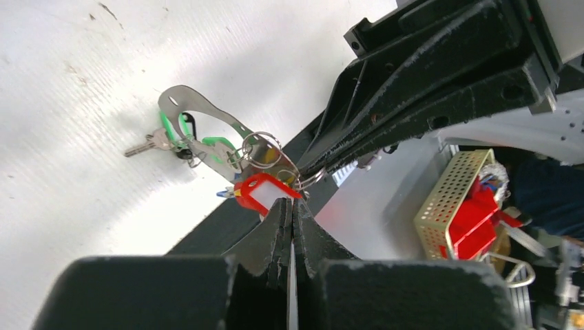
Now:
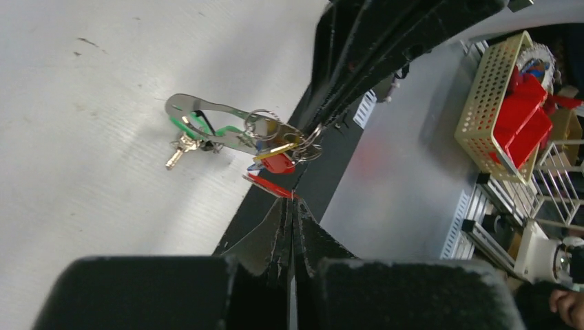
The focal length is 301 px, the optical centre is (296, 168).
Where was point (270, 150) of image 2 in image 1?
moved
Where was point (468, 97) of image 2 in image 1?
[433, 189]
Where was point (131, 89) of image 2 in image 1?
[133, 71]
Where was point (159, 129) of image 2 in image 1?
[145, 120]
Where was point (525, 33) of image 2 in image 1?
[490, 150]
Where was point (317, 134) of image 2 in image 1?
[316, 179]
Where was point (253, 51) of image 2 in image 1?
[262, 81]
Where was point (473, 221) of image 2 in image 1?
hidden
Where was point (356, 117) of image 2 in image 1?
[335, 175]
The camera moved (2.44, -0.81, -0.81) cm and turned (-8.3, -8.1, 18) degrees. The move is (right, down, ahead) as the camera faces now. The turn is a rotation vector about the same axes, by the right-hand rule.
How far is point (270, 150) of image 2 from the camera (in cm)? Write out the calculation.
In image 1: it moved, so can't triangulate
Estimated depth ≈ 21.8 cm
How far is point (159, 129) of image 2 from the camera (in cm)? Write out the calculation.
In image 1: (145, 120)
Lens distortion: small
Corrected for the turn = (145, 120) rotated by (8.3, 8.1, -18) degrees = (178, 120)
Shift in x = 178 - 159 = 19 px
Pixels from centre = 178 - 296 = -118 px
Depth = (focal length · move right - pixels from centre · move ahead) / shift = (301 · 2.44 - (-118) · (-0.81)) / 19 = (734.44 - 95.58) / 19 = 638.86 / 19 = 33.6 cm
